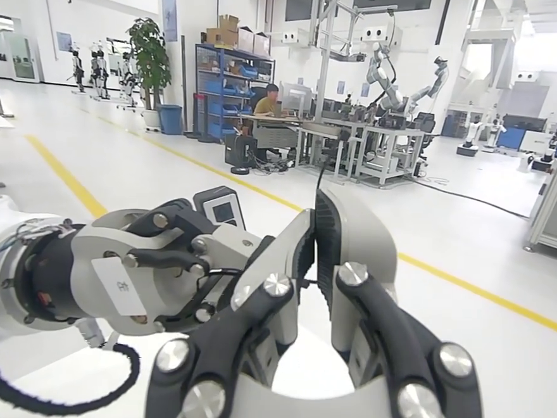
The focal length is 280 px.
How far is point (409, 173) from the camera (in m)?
4.457
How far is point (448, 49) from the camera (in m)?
5.859
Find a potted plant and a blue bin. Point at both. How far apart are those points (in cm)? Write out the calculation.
Potted plant: at (147, 43), depth ≈ 477.6 cm
Blue bin: at (170, 113), depth ≈ 499.7 cm
Difference in the image plane ≈ 113.7 cm
Depth difference = 499.7 − 477.6 = 22.1 cm
Total distance = √(difference in the image plane² + depth difference²) = √(113.7² + 22.1²) = 115.8 cm
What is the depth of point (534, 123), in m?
5.912
